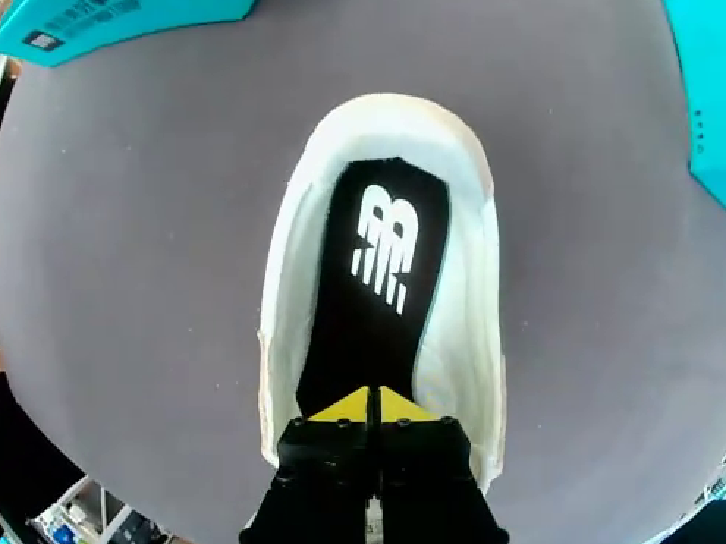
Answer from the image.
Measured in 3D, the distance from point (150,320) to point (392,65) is 264 mm.
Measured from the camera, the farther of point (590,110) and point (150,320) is point (150,320).
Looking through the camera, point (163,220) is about 195 mm away.
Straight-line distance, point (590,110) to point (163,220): 329 mm.
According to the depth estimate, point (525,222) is 178 mm from the camera.
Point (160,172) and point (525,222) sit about 262 mm from each other.
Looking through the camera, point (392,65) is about 167 mm away.
